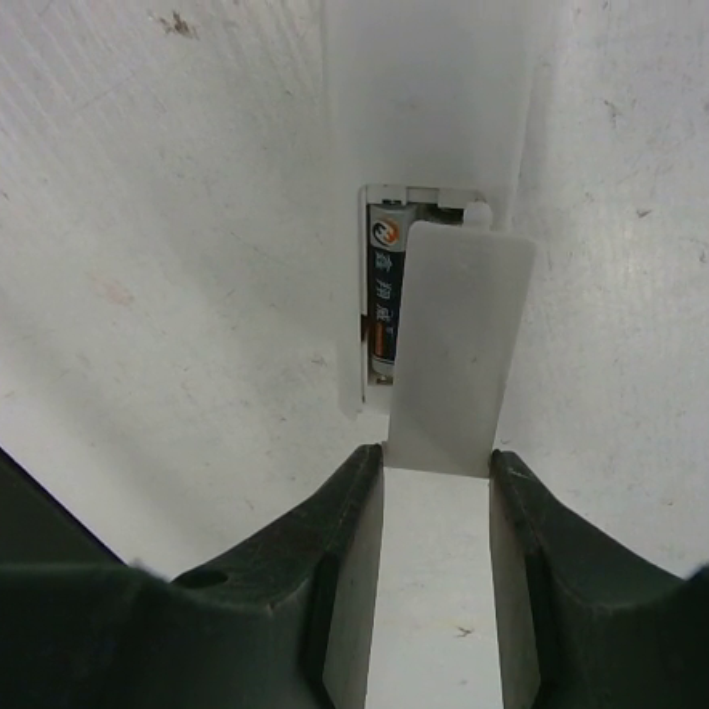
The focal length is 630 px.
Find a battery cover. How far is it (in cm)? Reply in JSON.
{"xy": [467, 273], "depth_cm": 11.7}
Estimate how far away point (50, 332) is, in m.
0.162
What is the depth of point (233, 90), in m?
0.124
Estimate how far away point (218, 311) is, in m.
0.158
